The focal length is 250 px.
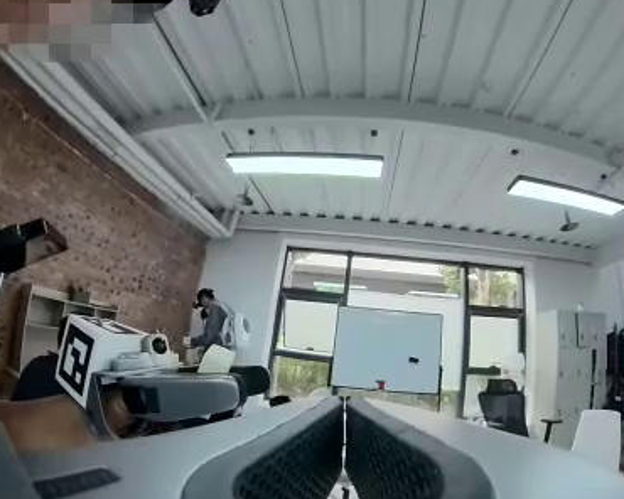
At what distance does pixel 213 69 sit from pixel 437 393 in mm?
3516

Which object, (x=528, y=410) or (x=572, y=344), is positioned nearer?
(x=572, y=344)

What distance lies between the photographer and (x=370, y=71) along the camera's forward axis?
4.668 ft

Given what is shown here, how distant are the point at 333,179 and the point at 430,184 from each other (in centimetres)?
99.7

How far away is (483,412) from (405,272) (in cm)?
203.9

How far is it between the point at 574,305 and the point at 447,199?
104.19 inches

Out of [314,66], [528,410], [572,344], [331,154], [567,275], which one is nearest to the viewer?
[314,66]

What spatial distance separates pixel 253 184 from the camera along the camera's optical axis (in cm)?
294.2

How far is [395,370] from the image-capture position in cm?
244.7

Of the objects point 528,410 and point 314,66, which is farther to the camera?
point 528,410

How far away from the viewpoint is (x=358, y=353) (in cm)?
257.9

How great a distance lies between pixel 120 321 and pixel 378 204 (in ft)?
9.981

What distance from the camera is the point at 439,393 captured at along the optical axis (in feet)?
7.463

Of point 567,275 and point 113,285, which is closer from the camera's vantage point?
point 113,285

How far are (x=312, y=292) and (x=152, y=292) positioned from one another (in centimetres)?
202.1

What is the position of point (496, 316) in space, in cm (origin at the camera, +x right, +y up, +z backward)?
(256.3, -89.9, -293.7)

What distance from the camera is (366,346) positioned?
2.589 meters

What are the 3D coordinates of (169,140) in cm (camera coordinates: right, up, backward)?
(-140.7, 107.7, -232.0)

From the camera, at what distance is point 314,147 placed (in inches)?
86.92

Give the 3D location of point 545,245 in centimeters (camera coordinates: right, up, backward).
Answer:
(330.5, 13.4, -278.9)

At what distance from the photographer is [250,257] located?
360.0 centimetres

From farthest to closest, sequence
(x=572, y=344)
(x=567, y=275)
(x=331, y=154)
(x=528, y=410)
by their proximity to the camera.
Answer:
(x=567, y=275) → (x=528, y=410) → (x=572, y=344) → (x=331, y=154)

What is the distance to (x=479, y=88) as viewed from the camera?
1.299 meters
